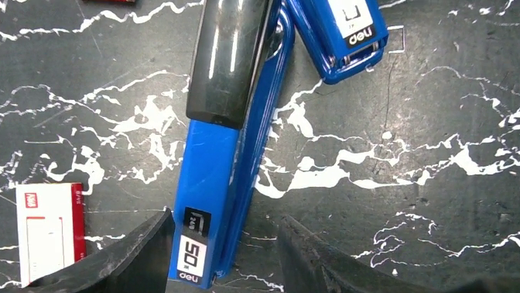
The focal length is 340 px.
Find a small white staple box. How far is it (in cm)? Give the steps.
Position in the image: (49, 201)
Opposite edges: (18, 235), (83, 231)
Apparent size = √((83 − 18)² + (235 − 231)²) = 65 px
Actual size ≈ 4.2 cm
Depth = focal length × actual size ÷ apparent size = 340 × 4.2 ÷ 65 = 22.0 cm
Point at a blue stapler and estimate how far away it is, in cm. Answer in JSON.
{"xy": [244, 46], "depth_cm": 12.7}
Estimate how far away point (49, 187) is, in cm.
20.2
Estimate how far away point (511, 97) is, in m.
0.160
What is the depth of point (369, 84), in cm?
17.3
